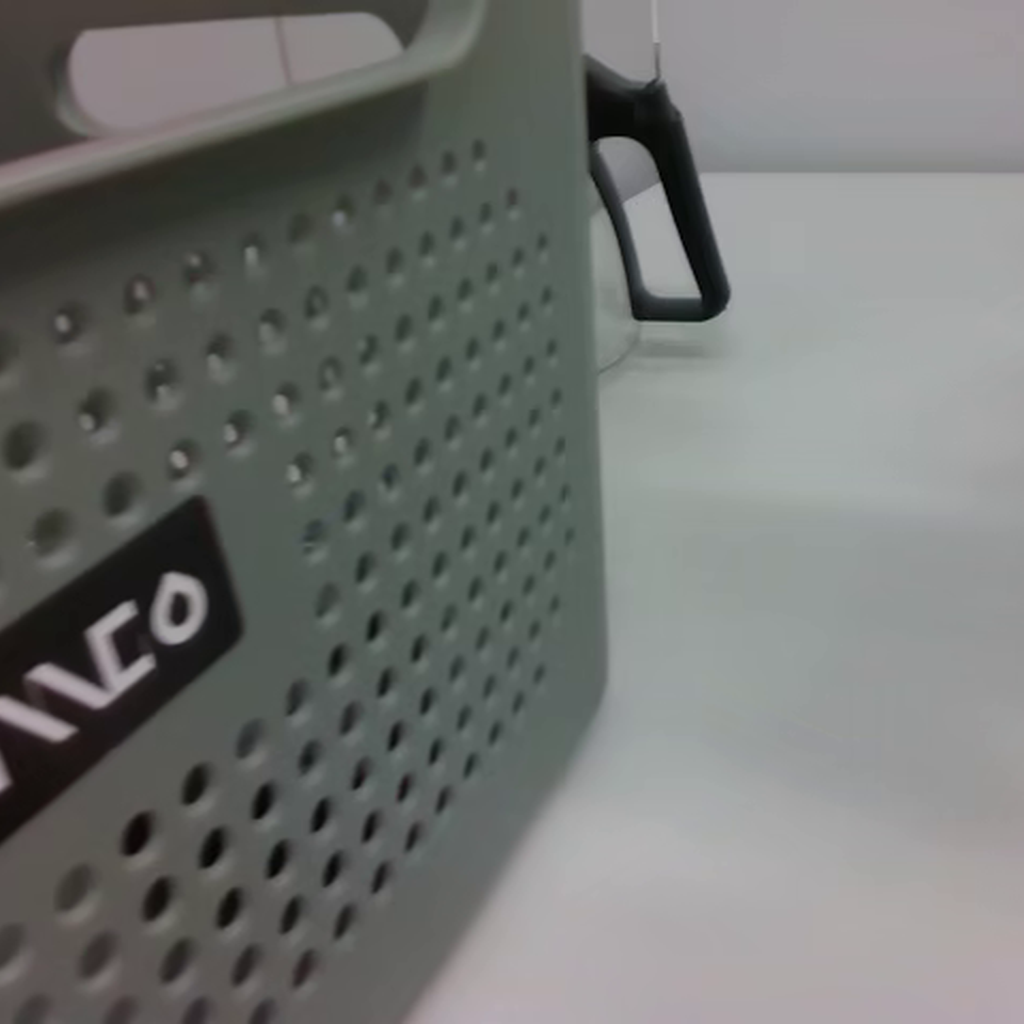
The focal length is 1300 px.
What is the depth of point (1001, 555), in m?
0.365
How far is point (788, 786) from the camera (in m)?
0.284
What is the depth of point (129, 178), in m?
0.141
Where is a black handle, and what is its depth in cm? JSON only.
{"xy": [630, 107], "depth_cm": 47.6}
